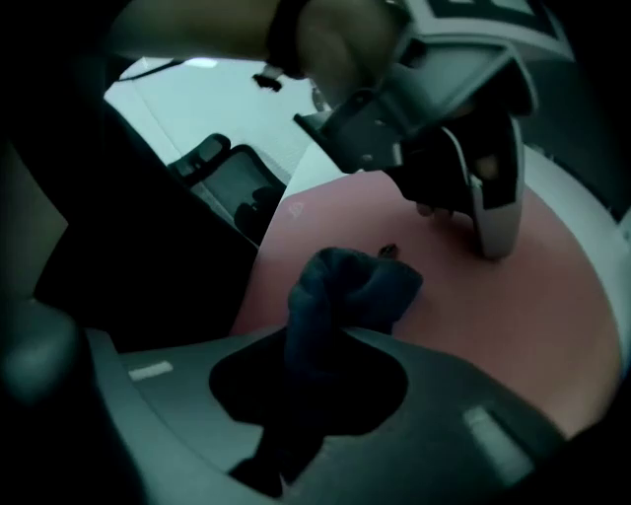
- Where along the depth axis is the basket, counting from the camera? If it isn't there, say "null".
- null
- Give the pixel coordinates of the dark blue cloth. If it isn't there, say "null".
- (347, 288)
